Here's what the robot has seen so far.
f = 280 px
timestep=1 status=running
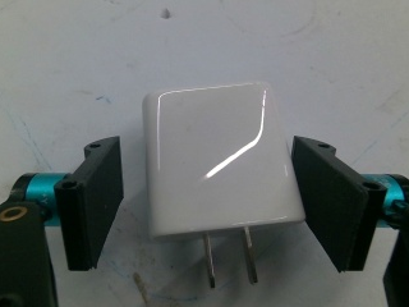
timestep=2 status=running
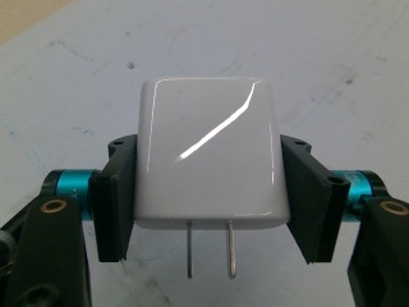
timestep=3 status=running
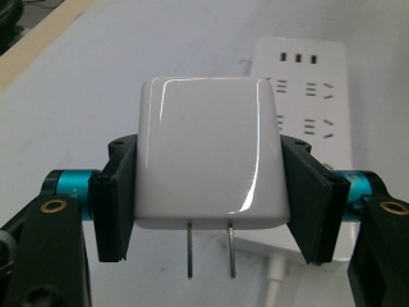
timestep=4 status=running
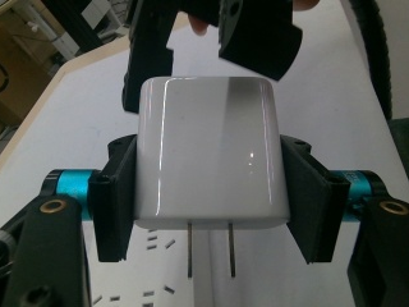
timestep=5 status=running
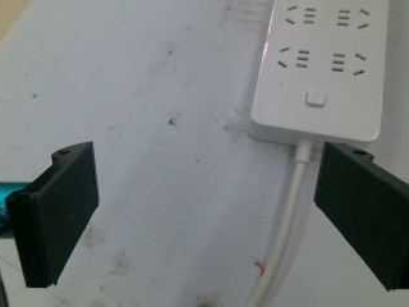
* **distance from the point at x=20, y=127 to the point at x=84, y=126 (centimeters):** 7
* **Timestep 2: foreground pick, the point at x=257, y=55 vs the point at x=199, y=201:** point at x=199, y=201
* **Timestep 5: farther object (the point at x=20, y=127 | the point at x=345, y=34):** point at x=20, y=127
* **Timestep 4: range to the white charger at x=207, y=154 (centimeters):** 9
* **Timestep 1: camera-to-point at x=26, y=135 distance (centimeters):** 11
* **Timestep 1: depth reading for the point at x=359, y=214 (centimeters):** 6
